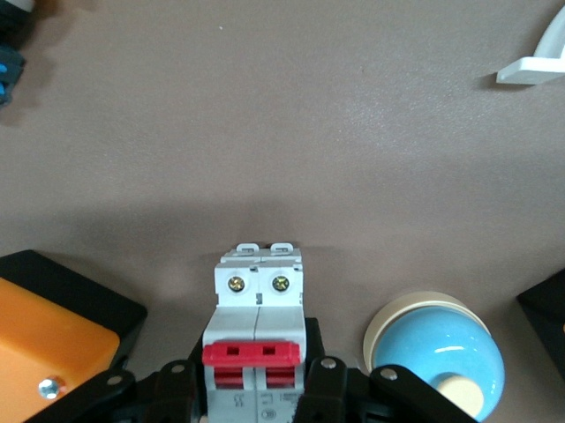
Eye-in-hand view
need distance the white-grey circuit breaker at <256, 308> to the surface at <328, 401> The distance is about 5.2 centimetres.
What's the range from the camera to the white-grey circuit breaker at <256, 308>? Around 13.5 centimetres.
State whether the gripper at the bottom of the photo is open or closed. The gripper looks closed on the object between its black fingers.
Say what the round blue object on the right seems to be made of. It seems to be made of glossy plastic.
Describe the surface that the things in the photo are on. They are on a plain, smooth, grey-beige surface.
